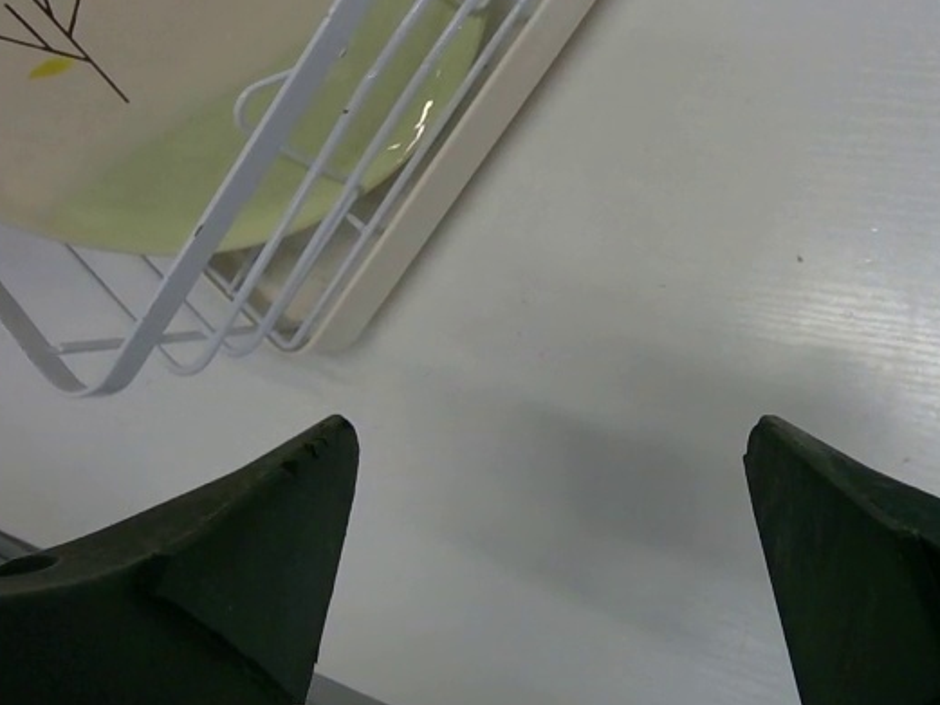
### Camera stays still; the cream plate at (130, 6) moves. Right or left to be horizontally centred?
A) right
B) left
A

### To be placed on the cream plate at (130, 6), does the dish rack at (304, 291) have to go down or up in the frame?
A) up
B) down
A

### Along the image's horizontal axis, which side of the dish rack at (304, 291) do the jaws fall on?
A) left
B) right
B

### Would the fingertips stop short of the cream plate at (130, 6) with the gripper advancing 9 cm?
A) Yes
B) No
A

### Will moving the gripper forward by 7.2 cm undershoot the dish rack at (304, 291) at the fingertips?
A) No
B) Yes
B

